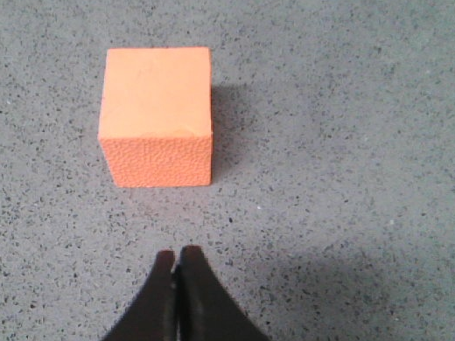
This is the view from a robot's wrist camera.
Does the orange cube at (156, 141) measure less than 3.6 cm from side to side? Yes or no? no
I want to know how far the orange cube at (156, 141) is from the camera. 22.8 cm
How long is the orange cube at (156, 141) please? 8.5 cm
